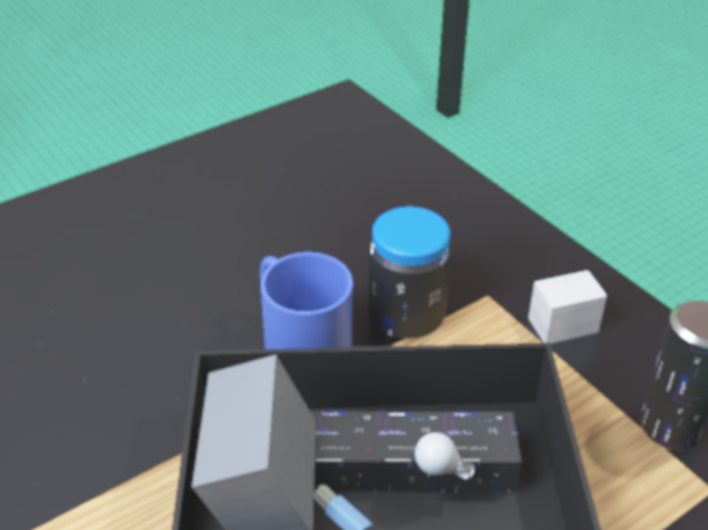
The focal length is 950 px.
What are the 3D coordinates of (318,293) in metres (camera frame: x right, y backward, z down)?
(-0.033, -0.894, 0.026)

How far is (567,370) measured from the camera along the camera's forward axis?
0.889 metres

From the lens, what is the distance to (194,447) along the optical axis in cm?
76.2

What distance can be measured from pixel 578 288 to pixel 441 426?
0.706 ft

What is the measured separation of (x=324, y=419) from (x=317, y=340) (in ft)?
0.239

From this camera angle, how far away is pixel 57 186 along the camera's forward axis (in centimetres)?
109.8

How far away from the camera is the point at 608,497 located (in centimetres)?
78.6

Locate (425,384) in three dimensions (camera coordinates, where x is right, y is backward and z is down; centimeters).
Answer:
(6.3, -83.5, 10.4)

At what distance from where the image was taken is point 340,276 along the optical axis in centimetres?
86.1

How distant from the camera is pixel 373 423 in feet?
2.580

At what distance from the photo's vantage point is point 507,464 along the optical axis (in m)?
0.762

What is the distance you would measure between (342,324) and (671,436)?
0.295 metres

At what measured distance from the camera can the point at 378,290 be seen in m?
0.888

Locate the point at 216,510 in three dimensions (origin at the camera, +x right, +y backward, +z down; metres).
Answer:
(-0.096, -0.680, 0.171)

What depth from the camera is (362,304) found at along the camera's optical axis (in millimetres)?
955
